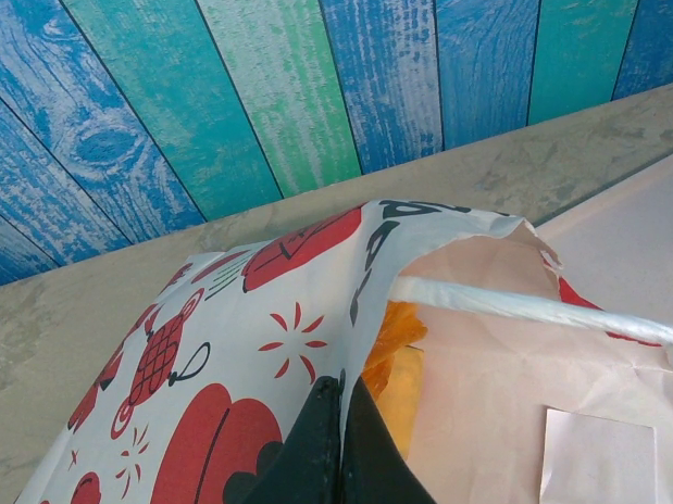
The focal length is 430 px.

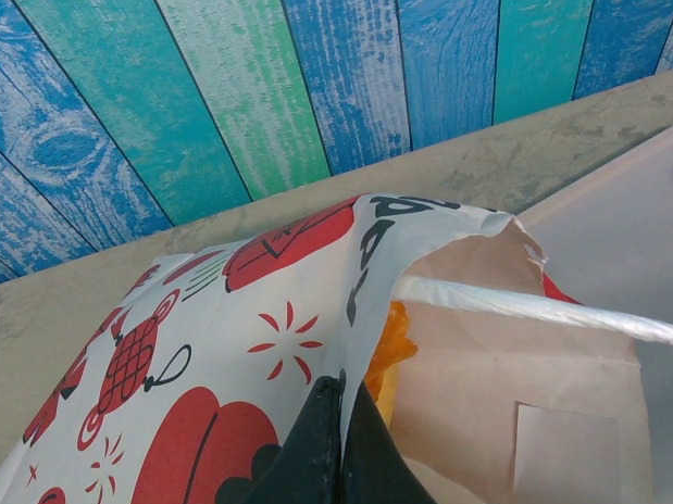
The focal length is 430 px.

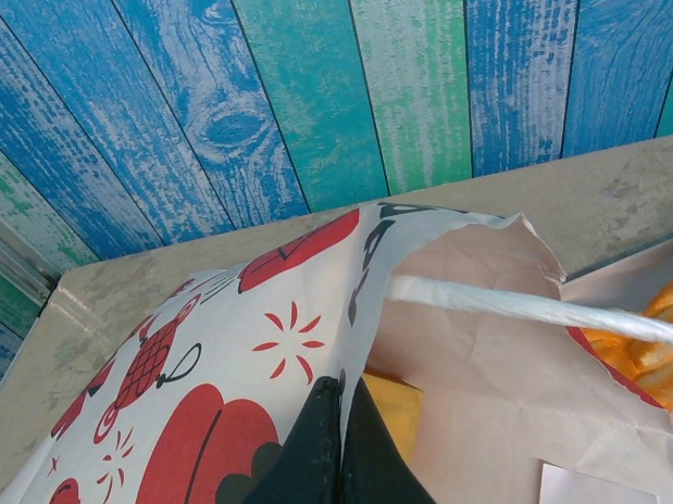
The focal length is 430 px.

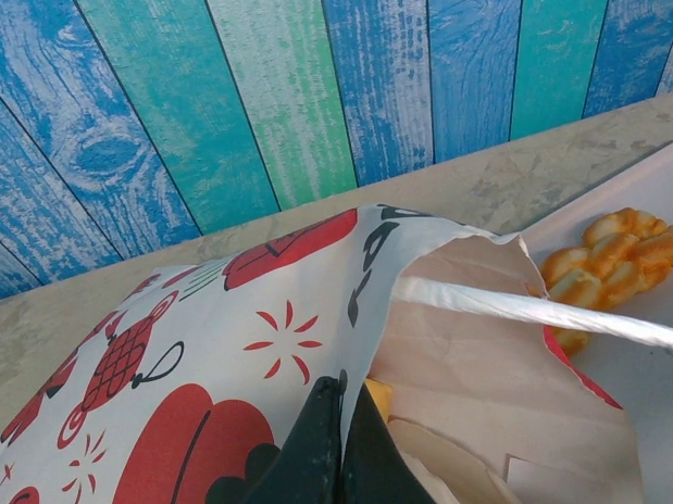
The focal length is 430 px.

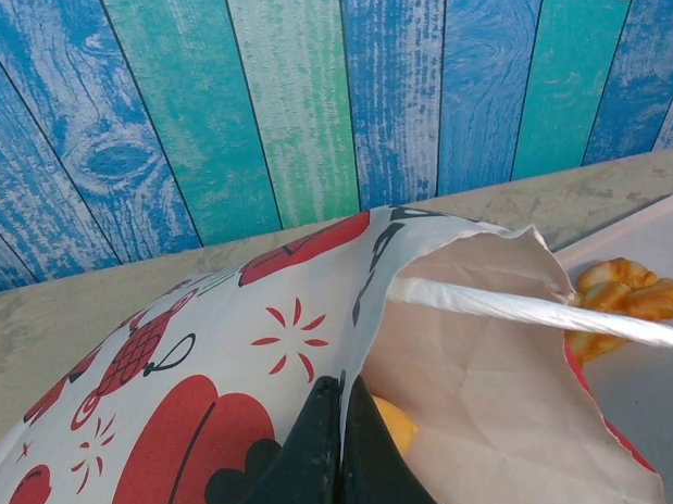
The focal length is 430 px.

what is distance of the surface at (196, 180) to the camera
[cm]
approximately 44.2 cm
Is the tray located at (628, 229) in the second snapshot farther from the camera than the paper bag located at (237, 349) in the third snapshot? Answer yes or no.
yes
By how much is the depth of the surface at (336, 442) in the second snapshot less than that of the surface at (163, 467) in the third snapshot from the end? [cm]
5.8 cm
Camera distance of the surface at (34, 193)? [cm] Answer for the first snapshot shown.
approximately 43.2 cm
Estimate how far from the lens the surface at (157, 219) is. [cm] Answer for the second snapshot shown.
approximately 47.4 cm
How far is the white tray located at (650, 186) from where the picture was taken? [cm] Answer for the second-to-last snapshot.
approximately 39.3 cm
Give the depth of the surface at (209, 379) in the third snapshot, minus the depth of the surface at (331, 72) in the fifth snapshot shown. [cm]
-26.5 cm
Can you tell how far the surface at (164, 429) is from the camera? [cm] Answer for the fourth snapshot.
approximately 11.6 cm
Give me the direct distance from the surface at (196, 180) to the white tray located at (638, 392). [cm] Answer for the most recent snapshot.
approximately 42.7 cm
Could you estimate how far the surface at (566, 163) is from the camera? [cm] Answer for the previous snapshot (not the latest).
approximately 44.1 cm
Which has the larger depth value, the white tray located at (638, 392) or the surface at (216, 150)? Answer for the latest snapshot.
the surface at (216, 150)
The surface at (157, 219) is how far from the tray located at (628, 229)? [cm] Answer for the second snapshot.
approximately 45.8 cm
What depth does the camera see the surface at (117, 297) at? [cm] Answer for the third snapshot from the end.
approximately 46.8 cm
